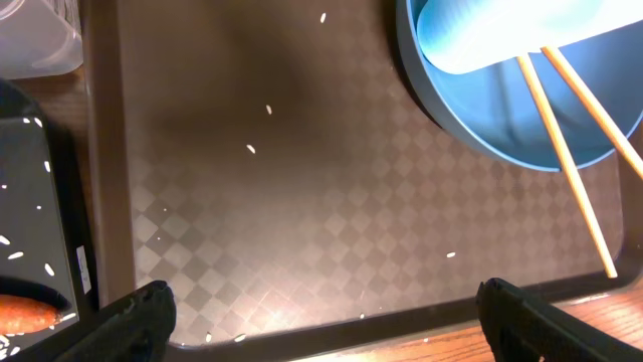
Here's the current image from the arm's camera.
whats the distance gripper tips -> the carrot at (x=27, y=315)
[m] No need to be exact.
About 0.16 m straight-line.
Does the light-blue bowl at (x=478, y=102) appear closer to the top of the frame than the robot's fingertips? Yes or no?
Yes.
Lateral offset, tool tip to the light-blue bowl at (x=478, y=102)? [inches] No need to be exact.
5 in right, approximately.
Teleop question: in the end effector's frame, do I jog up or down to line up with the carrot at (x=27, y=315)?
It's down in the gripper's frame.
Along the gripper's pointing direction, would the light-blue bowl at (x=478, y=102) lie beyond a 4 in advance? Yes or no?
Yes
